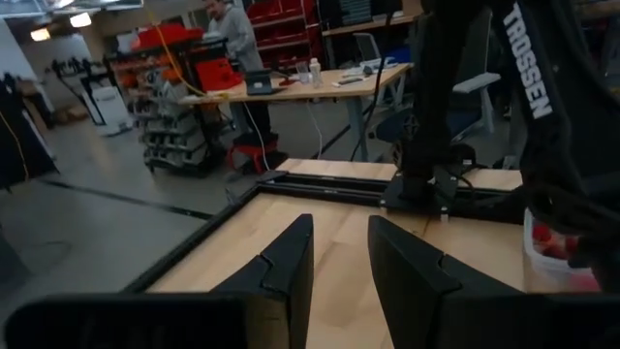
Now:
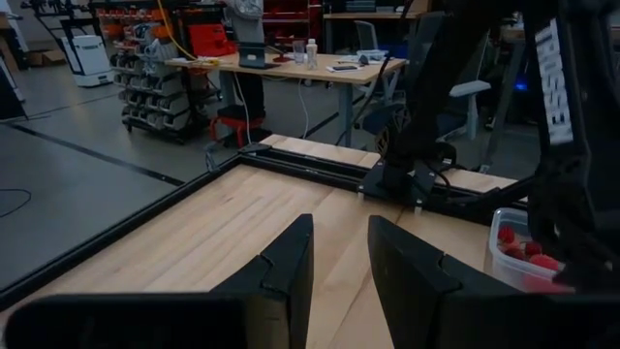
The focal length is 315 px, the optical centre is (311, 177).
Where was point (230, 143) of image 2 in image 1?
[248, 170]
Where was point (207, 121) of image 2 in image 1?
[224, 152]
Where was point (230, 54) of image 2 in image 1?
[237, 85]
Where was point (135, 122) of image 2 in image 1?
[156, 162]
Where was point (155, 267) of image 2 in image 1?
hidden
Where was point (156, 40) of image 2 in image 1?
[167, 82]
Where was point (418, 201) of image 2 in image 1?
[444, 208]
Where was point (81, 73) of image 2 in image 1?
[103, 123]
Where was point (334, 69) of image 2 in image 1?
[340, 84]
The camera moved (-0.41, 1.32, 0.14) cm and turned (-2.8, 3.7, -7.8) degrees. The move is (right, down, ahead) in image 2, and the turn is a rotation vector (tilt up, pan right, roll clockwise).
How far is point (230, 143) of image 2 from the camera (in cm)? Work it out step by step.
Same point in image 1: (248, 170)
Lens distortion: small
With the camera's turn undone = (248, 170) rotated by (2.8, -3.7, 7.8) degrees = (229, 144)
Parallax in x = 229 - 230 = -1 px, too small to triangulate
Estimated depth ≈ 290.2 cm
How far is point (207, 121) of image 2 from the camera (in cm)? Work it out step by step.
Same point in image 1: (224, 152)
Lens distortion: small
With the camera's turn undone = (224, 152) rotated by (2.8, -3.7, 7.8) degrees = (207, 123)
Parallax in y = 123 - 121 = 2 px, too small to triangulate
Estimated depth ≈ 322.4 cm
